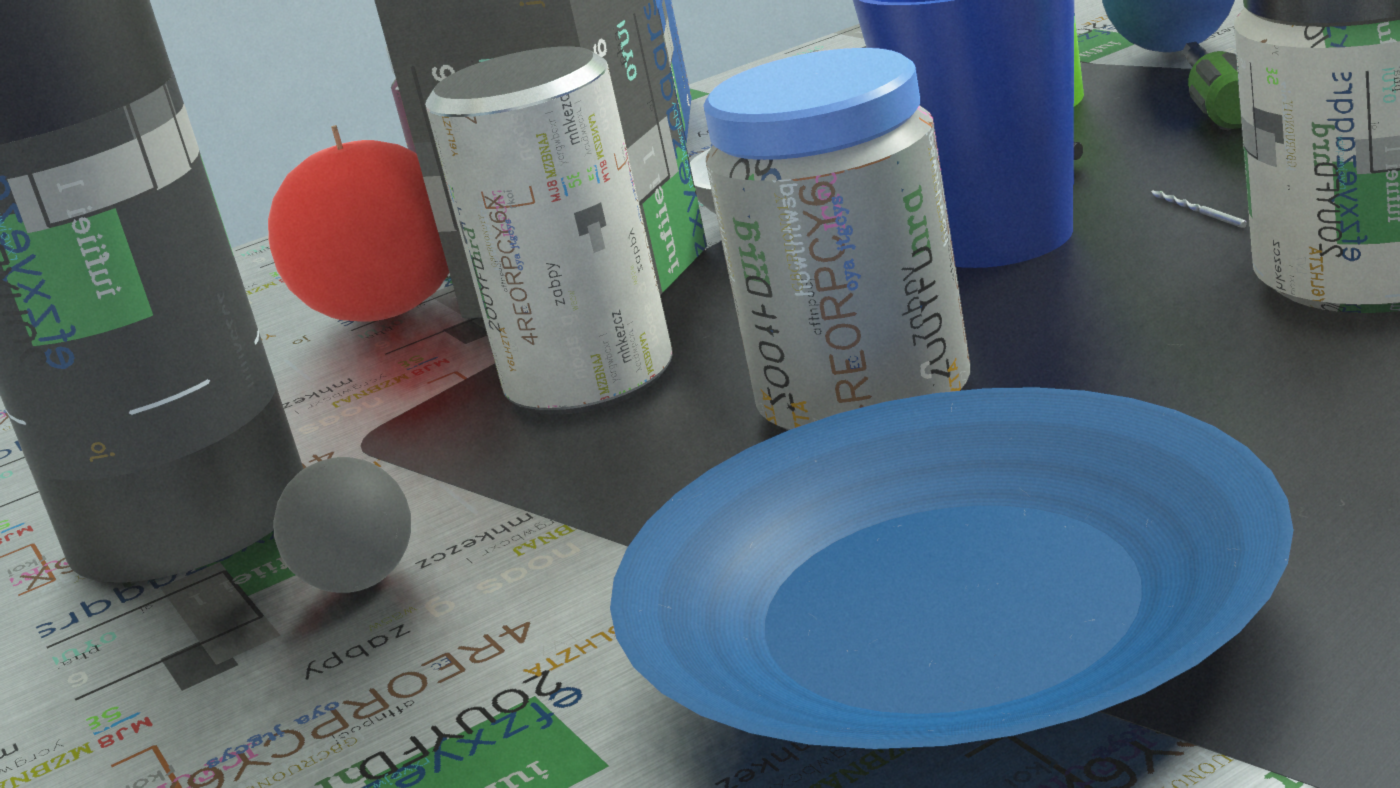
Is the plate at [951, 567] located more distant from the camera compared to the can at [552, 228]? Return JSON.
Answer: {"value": false}
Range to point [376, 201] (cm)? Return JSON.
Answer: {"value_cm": 75.6}
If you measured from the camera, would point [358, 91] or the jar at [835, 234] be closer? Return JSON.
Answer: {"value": "jar at [835, 234]"}
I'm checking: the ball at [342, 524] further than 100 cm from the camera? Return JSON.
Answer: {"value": false}
